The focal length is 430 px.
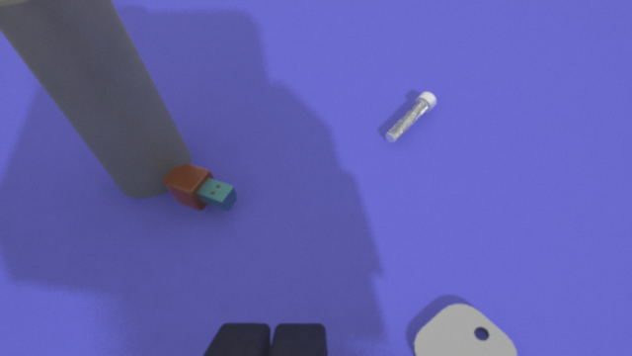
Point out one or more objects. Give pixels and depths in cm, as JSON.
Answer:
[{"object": "cylinder", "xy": [99, 87], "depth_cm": 13.9}, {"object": "plug", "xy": [198, 188], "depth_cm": 16.4}, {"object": "bolt", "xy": [412, 116], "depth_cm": 18.0}]

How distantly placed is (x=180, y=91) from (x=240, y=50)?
43mm

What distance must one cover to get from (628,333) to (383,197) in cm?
8.2

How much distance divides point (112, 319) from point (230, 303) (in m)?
0.041

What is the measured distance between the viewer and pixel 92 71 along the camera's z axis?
0.135m

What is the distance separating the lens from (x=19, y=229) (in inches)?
7.00

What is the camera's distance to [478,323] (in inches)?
4.84

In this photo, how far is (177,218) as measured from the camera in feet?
0.556

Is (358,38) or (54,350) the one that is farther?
(358,38)

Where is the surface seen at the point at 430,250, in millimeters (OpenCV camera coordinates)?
(38, 24, 144)

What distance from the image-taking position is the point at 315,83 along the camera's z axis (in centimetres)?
21.4

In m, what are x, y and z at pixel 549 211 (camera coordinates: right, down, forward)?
(0.080, 0.011, 0.147)

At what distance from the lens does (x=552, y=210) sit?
0.147 m

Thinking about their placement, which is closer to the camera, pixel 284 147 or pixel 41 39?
pixel 41 39

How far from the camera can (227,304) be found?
0.142 meters

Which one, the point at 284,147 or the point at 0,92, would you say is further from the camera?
the point at 0,92

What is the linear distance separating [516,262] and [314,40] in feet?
0.525

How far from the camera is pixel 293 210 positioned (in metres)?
0.164
